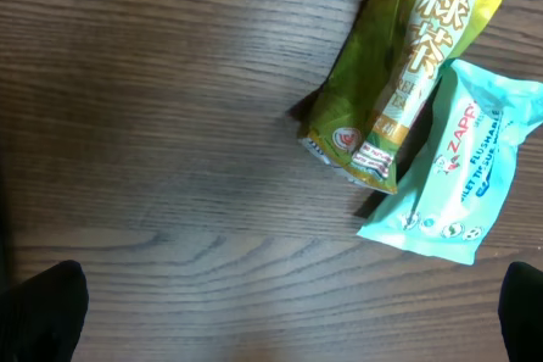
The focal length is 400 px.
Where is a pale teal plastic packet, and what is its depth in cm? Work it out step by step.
Pixel: (432, 221)
Endpoints: (420, 254), (511, 79)
Span in the image = √((511 - 420)² + (254 - 79)²) = 197 px
Real span ≈ 11.7 cm
Distance = focal length · real span / span in the image = 400 · 11.7 / 197 = 23.8 cm
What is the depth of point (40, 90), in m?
0.217
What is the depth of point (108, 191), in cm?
23.7
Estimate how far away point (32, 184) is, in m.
0.231
